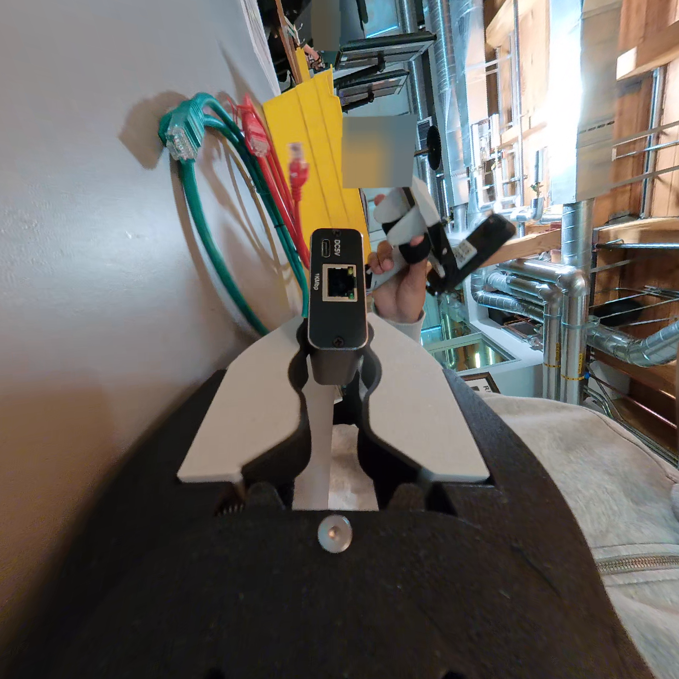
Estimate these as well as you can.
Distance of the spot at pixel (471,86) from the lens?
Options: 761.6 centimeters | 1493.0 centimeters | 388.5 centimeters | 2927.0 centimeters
388.5 centimeters
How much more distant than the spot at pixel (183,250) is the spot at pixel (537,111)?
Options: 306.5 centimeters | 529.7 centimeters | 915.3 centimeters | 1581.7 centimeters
306.5 centimeters
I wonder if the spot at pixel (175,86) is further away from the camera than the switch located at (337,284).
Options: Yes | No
Yes
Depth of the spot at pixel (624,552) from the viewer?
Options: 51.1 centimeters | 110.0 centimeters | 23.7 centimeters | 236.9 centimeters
23.7 centimeters
